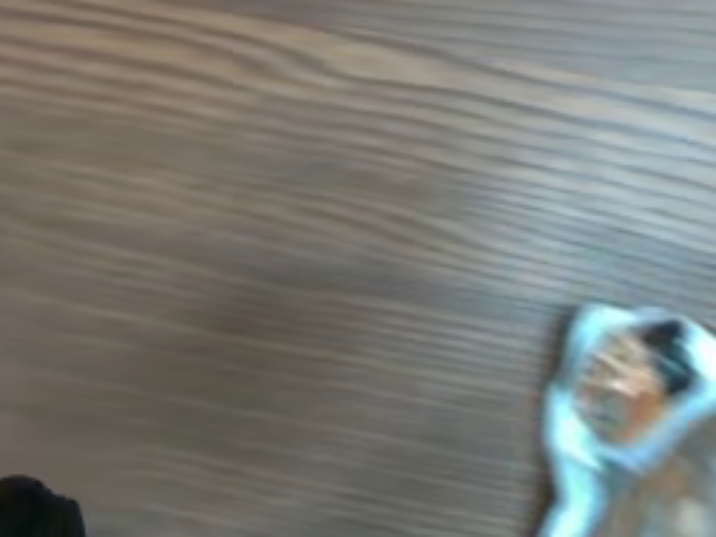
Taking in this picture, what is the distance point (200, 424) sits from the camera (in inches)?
11.75

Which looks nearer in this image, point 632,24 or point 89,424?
point 632,24

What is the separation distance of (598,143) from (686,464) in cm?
10.2

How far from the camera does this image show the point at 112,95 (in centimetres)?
30.1

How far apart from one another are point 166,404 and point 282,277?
0.053m

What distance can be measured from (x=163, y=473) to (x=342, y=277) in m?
0.081

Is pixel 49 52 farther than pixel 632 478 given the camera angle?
Yes

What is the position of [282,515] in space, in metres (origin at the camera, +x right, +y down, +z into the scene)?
(-0.022, 0.075, 0.296)

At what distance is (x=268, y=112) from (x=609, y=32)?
0.362 feet

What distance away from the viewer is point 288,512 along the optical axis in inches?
11.63

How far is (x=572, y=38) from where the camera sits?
0.283 meters

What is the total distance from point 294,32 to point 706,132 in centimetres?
13.4

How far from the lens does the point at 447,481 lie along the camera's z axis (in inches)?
11.39

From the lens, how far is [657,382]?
0.910ft

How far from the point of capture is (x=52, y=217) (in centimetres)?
30.3

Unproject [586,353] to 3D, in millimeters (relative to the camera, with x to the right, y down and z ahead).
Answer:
(71, 27, 283)

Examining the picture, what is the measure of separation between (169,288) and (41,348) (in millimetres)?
43

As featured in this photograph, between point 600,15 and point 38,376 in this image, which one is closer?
point 600,15

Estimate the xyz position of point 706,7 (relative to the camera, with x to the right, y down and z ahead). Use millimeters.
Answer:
(111, -83, 277)

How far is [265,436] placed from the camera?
29.6 cm

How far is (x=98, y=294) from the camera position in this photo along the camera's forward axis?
30.2 cm
